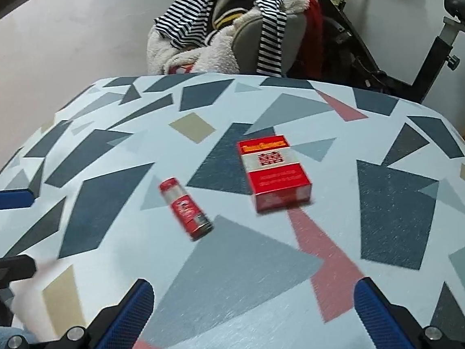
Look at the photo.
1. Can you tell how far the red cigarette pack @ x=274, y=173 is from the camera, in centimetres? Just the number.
24.1
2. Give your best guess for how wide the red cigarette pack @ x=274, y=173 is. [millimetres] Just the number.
56
